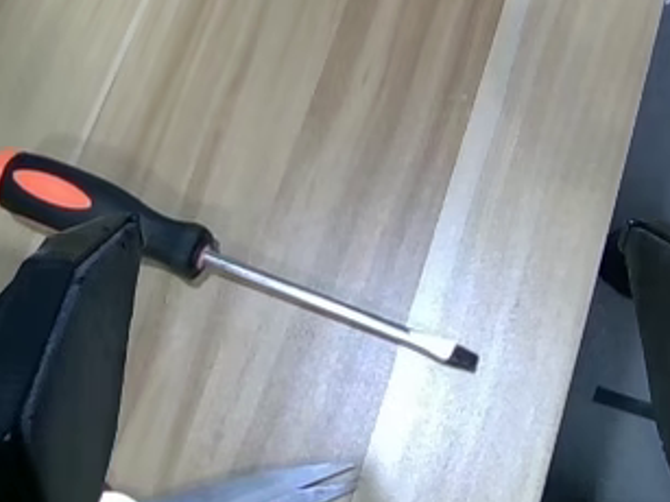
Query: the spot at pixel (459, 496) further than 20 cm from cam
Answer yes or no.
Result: Yes.
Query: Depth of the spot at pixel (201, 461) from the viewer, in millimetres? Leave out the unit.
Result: 277
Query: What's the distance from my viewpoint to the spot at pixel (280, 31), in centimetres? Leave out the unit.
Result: 31.7
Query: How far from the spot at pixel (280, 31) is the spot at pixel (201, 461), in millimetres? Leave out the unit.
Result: 156
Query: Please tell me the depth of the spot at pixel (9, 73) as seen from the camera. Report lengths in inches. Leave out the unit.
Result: 13.2
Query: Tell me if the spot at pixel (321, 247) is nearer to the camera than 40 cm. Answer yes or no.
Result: Yes.
